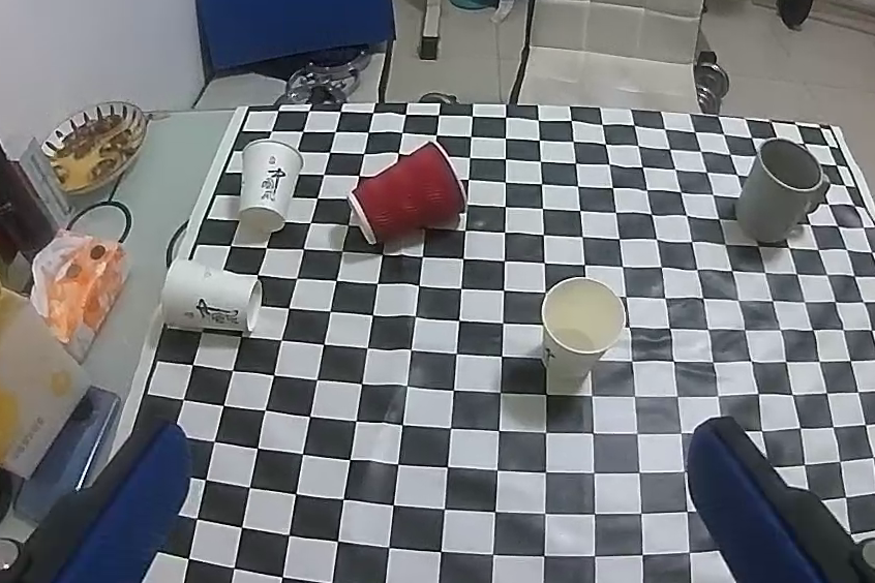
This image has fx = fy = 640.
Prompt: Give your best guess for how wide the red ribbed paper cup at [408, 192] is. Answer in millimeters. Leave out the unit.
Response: 83

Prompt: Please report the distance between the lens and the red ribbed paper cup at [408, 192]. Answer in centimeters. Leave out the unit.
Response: 67.6

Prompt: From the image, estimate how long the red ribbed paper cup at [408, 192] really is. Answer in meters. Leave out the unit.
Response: 0.119

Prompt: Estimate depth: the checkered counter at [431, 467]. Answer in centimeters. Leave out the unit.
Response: 55.2

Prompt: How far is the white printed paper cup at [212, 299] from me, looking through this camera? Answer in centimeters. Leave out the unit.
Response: 60.5

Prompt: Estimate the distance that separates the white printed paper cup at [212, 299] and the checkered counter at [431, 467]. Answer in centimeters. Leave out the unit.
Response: 26.9

